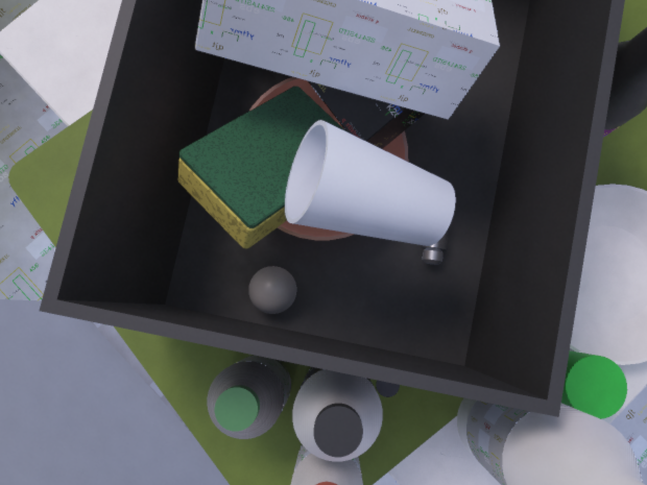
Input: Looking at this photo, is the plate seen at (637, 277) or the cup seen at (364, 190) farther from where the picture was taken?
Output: the plate
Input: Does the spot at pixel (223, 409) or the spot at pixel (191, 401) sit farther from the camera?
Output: the spot at pixel (191, 401)
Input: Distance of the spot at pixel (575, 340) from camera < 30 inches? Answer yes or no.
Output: yes
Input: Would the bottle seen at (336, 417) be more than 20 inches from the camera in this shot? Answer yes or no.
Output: no
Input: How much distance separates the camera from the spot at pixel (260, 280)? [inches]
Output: 20.6 inches
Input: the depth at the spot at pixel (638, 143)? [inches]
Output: 22.6 inches
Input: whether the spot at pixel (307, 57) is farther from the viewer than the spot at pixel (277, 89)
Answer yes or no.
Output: no
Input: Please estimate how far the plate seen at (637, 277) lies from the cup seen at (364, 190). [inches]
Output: 13.5 inches
